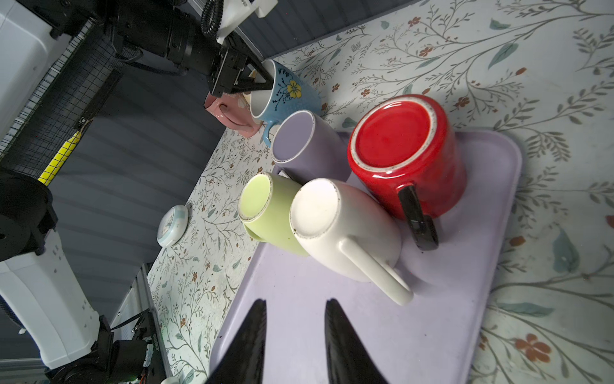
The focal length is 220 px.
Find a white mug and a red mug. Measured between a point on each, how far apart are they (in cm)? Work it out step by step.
White mug: at (346, 231), depth ≈ 16.5 cm
Red mug: at (404, 155), depth ≈ 16.7 cm
Gap in the image plane ≈ 7.1 cm
Depth gap = 16.7 - 16.5 = 0.2 cm
Straight-line distance = √(gap in the image plane² + depth gap²) = √(7.1² + 0.2²) = 7.1 cm
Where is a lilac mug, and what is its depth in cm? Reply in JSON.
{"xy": [308, 147], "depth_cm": 24.6}
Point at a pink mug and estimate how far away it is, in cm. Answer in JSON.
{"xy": [229, 108], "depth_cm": 46.5}
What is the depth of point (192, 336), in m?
0.381
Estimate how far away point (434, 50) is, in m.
0.293
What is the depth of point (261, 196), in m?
0.235
